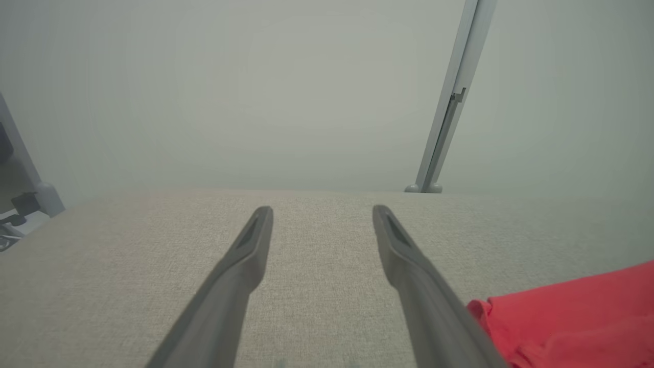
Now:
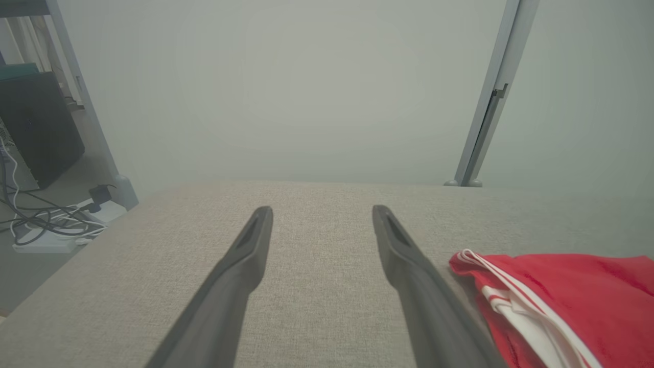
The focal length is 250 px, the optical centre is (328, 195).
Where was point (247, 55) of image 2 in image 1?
[190, 46]
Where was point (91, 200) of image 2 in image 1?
[14, 211]
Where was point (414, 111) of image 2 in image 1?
[374, 113]
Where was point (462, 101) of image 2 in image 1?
[422, 104]
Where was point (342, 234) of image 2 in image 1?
[289, 255]
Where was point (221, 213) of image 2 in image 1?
[144, 233]
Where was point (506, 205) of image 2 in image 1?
[467, 213]
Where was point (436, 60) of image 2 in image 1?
[396, 61]
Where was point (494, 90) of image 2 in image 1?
[453, 94]
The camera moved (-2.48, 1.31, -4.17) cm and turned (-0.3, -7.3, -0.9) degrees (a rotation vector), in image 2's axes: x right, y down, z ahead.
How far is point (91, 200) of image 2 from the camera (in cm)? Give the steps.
Match in image 1: (14, 211)
Lens distortion: too large to triangulate
Depth by eye ≈ 89.0 cm
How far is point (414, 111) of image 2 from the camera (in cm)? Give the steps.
Match in image 1: (374, 113)
Lens distortion: small
With the camera's turn undone = (374, 113) rotated by (0.3, 7.3, 0.9) degrees = (409, 110)
Shift in x = 409 - 414 = -5 px, too small to triangulate
Depth by eye ≈ 63.4 cm
